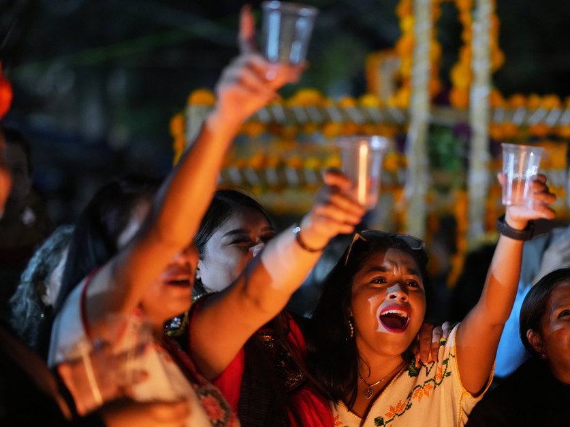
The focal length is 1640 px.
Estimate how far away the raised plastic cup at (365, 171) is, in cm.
260.0
